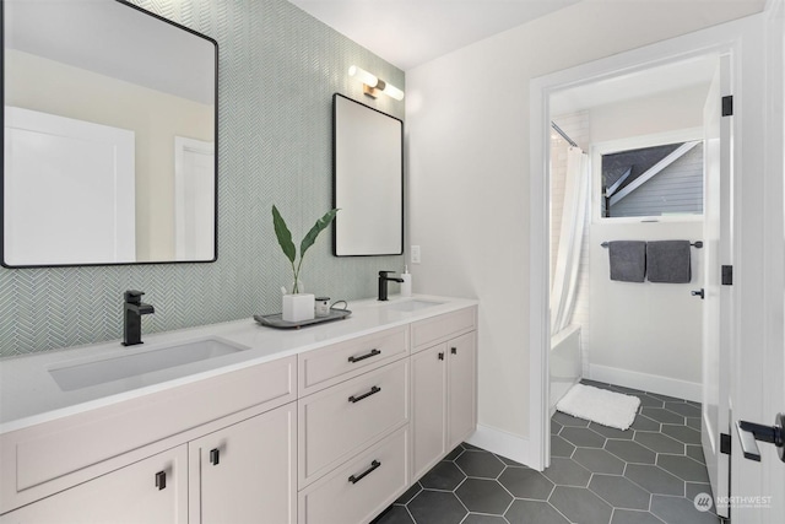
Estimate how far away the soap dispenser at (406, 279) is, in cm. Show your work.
Edge pixels: (406, 264), (406, 296)
True size ~ 21.2 cm
Apparent size = 296 - 264 = 32 px
Focal length ~ 390 px
Distance = focal length * true size / apparent size = 390 * 21.2 / 32 = 258.4 cm
